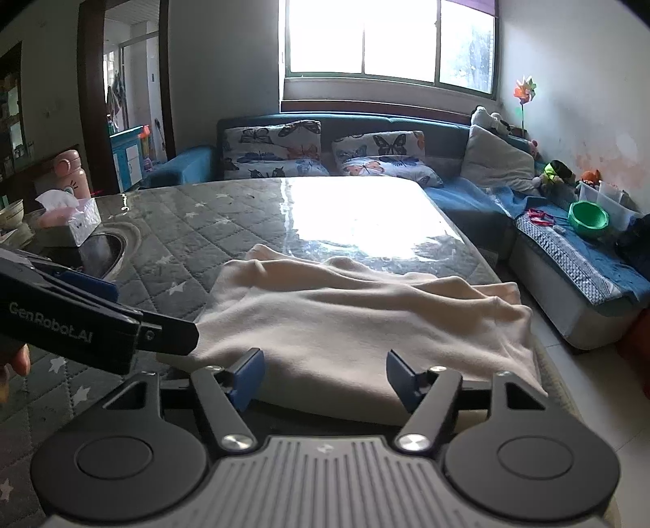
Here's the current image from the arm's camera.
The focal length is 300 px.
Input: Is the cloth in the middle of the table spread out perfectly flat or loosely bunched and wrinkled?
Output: Loosely bunched and wrinkled
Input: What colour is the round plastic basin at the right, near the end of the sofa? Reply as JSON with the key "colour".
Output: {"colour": "green"}
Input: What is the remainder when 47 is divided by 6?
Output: The remainder is 5, because 6 times 7 is 42.
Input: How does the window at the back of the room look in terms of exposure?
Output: Very bright and overexposed
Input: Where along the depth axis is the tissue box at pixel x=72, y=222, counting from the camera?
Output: ~0.36 m
